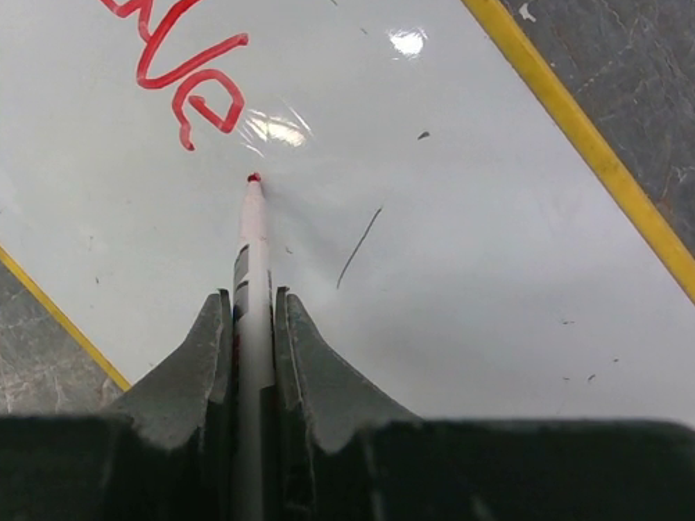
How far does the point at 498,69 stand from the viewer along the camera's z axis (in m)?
0.15

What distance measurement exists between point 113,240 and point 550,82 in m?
0.16

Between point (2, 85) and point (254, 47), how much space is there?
0.10m

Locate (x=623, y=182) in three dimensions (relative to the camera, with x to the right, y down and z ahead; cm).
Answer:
(6.7, -2.0, 15.7)

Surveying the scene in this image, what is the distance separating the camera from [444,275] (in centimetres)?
18.4

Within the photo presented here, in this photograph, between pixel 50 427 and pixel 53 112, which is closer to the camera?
pixel 50 427

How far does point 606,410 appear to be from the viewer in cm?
19.2

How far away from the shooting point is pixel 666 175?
1.182 feet

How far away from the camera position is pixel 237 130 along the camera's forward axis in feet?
0.59

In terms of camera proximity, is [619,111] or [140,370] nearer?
[140,370]

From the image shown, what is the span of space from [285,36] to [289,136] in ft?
0.09

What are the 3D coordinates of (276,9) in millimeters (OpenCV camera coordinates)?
(-19, -68, 157)

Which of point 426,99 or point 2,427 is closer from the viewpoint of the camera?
point 2,427

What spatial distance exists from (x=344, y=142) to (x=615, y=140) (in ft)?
0.76

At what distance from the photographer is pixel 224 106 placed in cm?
17.6

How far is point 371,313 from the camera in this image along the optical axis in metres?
0.20

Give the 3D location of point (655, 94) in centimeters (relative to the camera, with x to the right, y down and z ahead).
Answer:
(16.9, -9.3, 35.5)

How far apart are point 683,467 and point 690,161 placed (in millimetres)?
377

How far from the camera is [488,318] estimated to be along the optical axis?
0.19 metres

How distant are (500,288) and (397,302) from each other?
0.03 meters

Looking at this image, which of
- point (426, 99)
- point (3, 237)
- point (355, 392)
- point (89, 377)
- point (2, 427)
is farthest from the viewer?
point (89, 377)

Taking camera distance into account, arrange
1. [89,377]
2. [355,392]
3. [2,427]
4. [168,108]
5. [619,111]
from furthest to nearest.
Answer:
[619,111]
[89,377]
[168,108]
[355,392]
[2,427]

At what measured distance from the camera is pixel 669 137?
0.36 metres
